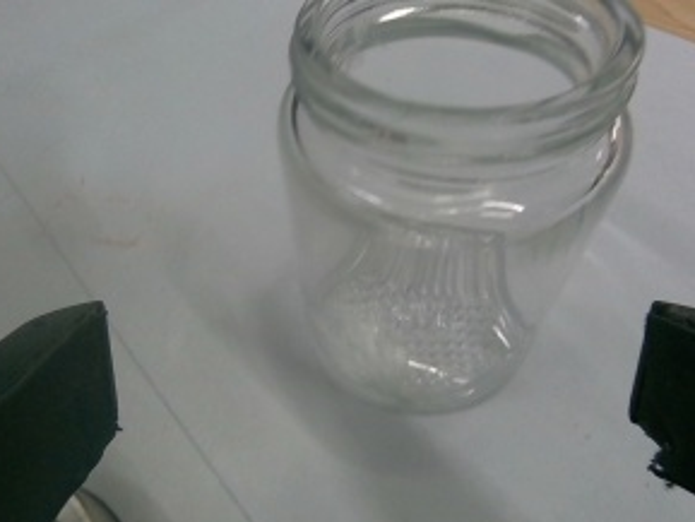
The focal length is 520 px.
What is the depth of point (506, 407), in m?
0.155
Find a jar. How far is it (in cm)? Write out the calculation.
Position in the image: (460, 205)
Opposite edges: (292, 205), (604, 205)
Size in the image = 604 - 292 = 312 px
Physical size ≈ 12.1 cm
Depth = focal length × physical size / size in the image = 520 × 12.1 / 312 = 20.2 cm
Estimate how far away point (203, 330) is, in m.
0.178
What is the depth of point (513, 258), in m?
0.187
